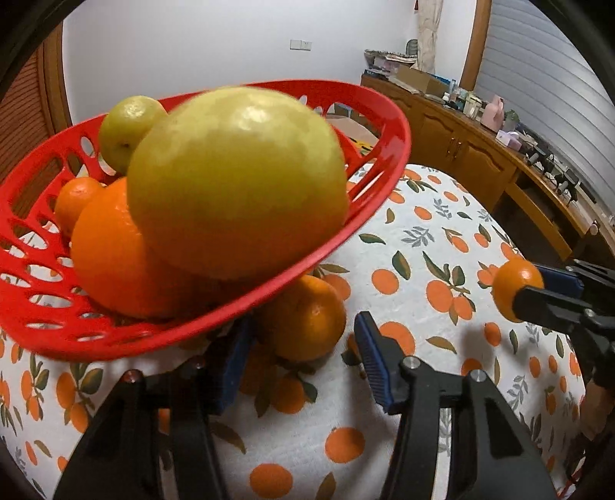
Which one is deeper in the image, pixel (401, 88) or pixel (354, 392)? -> Pixel (401, 88)
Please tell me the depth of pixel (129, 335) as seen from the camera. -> Around 6.7 cm
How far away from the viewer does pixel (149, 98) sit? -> Around 12.0 cm
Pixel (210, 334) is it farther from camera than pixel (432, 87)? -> No
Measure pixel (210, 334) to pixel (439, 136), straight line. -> Around 153.4 cm
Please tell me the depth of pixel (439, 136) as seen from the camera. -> Around 112.9 cm
